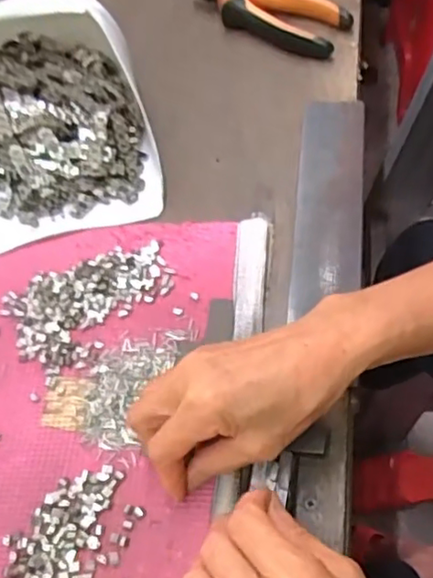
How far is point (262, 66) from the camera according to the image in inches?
22.03

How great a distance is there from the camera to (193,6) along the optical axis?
61.0 centimetres

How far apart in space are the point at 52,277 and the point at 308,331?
0.695ft

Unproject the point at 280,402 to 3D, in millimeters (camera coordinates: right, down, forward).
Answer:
(33, 59, 310)

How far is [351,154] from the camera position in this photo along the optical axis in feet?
1.55

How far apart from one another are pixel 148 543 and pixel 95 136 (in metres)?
0.30

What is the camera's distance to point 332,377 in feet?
1.03

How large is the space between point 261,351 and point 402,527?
0.76 meters

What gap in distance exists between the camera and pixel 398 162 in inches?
37.89

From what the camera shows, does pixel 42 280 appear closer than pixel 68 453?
No

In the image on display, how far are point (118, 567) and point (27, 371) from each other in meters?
0.15

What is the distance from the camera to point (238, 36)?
0.57 metres

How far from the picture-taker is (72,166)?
0.50 m

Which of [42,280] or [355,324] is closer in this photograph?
[355,324]

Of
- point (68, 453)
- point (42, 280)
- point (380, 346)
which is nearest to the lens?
point (380, 346)

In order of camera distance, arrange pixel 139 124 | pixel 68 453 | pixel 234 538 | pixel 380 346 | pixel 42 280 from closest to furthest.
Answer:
1. pixel 234 538
2. pixel 380 346
3. pixel 68 453
4. pixel 42 280
5. pixel 139 124

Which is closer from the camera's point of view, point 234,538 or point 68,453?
point 234,538

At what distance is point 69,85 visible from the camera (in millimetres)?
515

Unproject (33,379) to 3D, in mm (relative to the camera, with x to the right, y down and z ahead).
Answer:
(-118, 62, 426)

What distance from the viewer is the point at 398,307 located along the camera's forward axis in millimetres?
327

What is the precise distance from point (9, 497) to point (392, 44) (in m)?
1.46

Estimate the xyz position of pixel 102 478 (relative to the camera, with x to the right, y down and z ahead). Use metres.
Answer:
(-0.068, 0.116, 0.377)

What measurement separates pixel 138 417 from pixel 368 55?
1.47m
